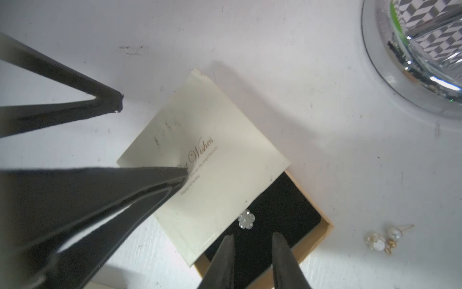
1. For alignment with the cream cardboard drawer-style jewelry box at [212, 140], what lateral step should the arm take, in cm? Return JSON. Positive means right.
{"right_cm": -2.1}
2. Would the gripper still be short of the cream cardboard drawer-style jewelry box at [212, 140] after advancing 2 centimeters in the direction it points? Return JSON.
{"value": true}
